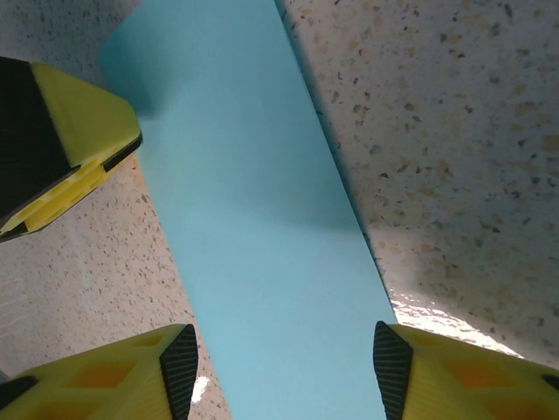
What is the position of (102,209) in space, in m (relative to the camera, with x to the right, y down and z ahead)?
(-0.105, -0.002, 0.201)

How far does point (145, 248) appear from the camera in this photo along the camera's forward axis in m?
0.185

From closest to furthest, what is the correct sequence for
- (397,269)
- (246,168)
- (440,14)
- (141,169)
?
(440,14)
(397,269)
(246,168)
(141,169)

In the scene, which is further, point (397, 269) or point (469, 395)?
point (397, 269)

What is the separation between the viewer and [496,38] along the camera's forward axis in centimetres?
8.0

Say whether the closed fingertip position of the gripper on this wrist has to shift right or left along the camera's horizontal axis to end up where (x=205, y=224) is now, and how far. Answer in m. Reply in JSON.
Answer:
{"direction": "left", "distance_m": 0.035}

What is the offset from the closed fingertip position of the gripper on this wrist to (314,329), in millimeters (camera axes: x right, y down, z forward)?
(12, 10, 40)

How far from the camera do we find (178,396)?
3.15 inches

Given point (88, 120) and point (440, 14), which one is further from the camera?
point (88, 120)

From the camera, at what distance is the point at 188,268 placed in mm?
168

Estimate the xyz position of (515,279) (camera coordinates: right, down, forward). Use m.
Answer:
(0.062, 0.017, 0.090)

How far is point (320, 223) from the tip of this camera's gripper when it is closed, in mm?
43

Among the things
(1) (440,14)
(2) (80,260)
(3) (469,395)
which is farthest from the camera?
(2) (80,260)

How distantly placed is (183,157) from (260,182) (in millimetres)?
43

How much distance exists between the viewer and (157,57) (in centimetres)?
14.4

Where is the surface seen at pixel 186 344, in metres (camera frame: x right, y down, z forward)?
(-0.024, 0.033, 0.085)

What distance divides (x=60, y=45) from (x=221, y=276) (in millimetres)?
153

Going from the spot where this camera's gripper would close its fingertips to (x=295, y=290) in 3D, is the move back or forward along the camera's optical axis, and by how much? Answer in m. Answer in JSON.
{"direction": "forward", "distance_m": 0.040}

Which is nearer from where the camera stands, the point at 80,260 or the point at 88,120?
the point at 88,120

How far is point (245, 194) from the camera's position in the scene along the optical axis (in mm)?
135

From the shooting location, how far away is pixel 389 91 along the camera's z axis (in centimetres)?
9.6

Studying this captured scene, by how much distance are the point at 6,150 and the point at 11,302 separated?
1.110 feet

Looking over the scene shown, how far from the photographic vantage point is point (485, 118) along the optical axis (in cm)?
8.5

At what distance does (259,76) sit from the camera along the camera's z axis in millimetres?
118

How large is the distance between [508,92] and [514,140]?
0.038ft

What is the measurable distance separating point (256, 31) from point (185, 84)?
40 mm

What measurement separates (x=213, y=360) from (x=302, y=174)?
0.374 ft
